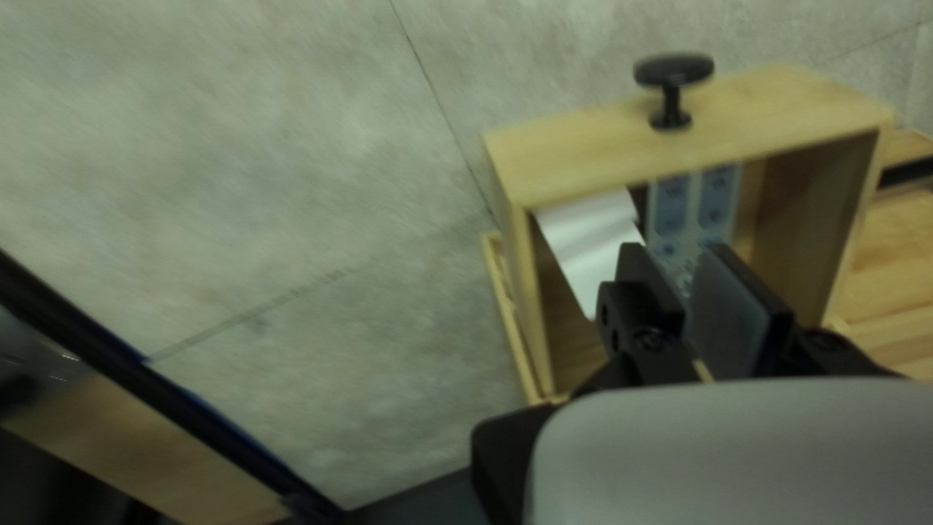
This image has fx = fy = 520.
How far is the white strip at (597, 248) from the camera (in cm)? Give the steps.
Physical size ≈ 3.9 cm
Edge pixels: (560, 268), (636, 228)
Size in the image = √((636 − 560)² + (268 − 228)²) = 86 px
Depth = focal length × physical size ÷ size in the image = 520 × 3.9 ÷ 86 = 23.6 cm
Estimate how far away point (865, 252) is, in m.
0.30
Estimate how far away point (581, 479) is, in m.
0.07
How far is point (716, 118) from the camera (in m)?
0.22
